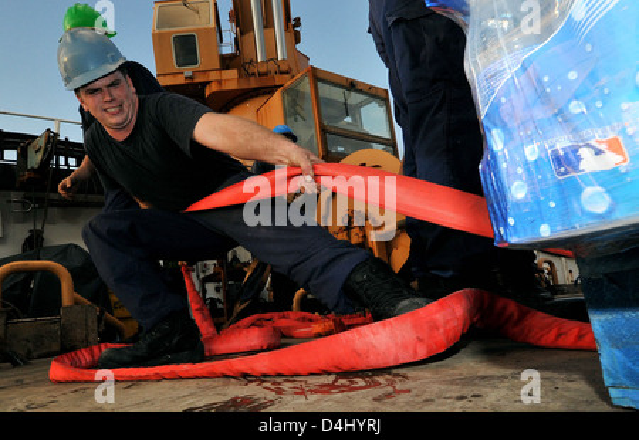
(1) The black work boot at (159,345): how long, in centimeters? Roughly is fine.
Solution: 30
(2) What's the actual width across the black work boot at (159,345), in centimeters? Roughly is fine.
Solution: 11
